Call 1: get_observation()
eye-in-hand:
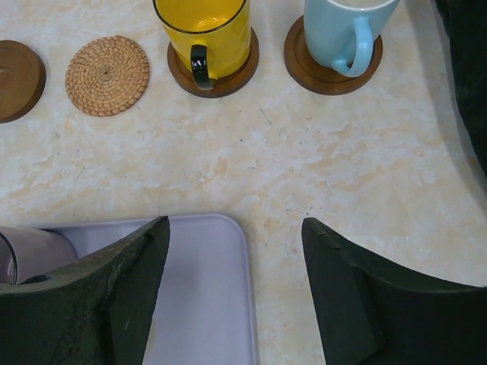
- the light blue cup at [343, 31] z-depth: 25 cm.
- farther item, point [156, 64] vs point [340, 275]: Point [156, 64].
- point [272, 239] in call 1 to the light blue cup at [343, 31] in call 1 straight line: 21 cm.
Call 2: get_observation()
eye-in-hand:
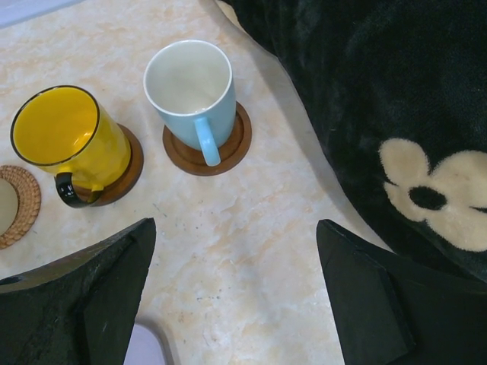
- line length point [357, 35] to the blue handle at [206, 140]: 14 cm.
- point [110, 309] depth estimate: 10 cm.
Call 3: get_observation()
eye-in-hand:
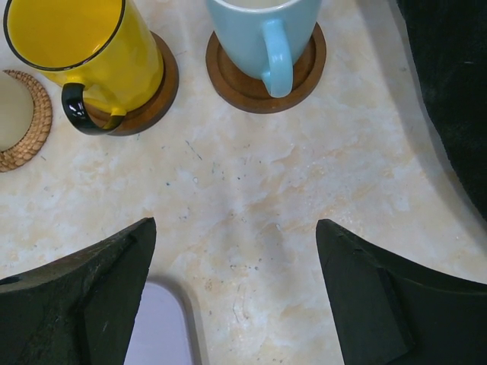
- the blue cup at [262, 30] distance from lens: 17 cm.
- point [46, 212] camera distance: 28 cm.
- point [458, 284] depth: 7 cm.
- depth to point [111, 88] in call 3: 23 cm.
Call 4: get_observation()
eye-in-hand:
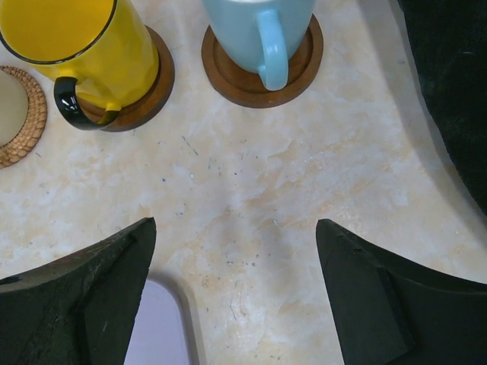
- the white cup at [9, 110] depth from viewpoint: 27 cm.
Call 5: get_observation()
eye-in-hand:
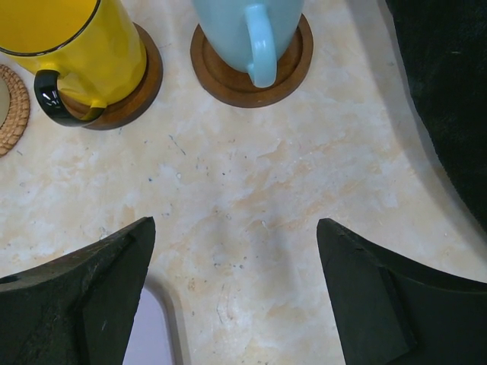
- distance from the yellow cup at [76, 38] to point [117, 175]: 12 cm.
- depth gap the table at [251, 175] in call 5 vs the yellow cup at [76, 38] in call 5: 7 cm.
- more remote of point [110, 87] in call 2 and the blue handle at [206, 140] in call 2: Point [110, 87] in call 2.
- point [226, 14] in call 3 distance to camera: 17 cm.
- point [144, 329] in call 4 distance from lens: 25 cm.
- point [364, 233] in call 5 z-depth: 24 cm.
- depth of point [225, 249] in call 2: 33 cm.
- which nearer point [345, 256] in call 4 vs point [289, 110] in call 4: Point [345, 256] in call 4.
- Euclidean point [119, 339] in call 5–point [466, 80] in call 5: 23 cm.
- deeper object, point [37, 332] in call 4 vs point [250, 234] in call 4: Point [250, 234] in call 4.
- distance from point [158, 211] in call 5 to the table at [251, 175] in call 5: 9 cm.
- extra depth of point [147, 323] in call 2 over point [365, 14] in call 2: 11 cm.
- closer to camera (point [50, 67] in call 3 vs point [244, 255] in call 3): Point [50, 67] in call 3.
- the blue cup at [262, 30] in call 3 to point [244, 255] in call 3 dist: 17 cm.
